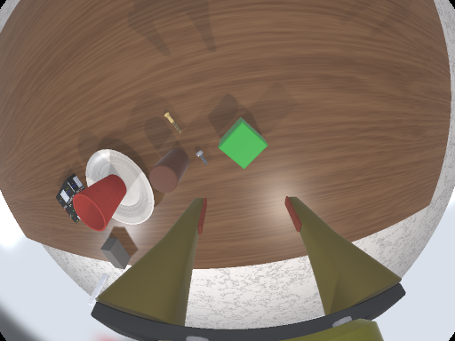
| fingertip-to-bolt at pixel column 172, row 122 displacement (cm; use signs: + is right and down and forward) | [-8.8, -2.9, +14.1] |
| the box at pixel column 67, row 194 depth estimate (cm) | 26.0 |
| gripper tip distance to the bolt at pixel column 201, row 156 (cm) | 15.0 |
